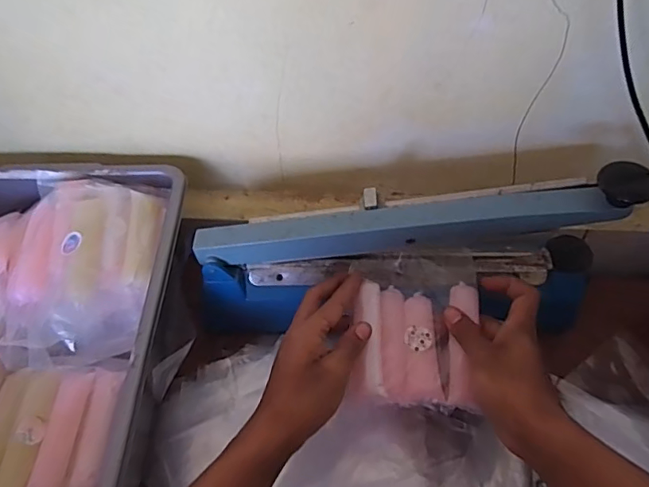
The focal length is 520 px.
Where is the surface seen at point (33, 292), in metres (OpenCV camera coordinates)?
(-0.278, 0.047, 0.497)

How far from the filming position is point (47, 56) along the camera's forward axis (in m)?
0.509

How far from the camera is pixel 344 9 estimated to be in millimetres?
442

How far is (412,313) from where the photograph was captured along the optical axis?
0.496 meters

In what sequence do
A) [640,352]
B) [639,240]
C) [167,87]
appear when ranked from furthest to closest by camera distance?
[639,240] → [640,352] → [167,87]

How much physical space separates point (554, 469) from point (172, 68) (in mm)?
469

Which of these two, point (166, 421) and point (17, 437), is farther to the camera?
point (166, 421)

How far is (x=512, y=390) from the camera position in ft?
1.321

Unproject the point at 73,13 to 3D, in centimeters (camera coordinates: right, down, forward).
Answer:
(-22.9, -21.0, 46.6)

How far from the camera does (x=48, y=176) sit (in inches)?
22.25

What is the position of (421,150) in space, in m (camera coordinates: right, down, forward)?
(0.107, -0.102, 0.569)

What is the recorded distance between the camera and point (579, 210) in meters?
0.454

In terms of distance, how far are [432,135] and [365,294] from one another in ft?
0.613

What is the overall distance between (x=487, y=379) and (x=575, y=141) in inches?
11.37

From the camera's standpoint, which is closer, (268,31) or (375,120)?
(268,31)

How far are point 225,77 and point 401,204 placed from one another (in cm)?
21.2

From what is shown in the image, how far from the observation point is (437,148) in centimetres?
56.6

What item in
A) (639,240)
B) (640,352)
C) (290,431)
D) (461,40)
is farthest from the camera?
(639,240)

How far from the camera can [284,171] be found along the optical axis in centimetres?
60.9

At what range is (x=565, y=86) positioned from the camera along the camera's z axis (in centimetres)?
48.9

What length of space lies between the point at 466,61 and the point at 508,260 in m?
0.199

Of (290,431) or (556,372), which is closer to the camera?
(290,431)

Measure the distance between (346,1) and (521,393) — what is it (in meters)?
0.348
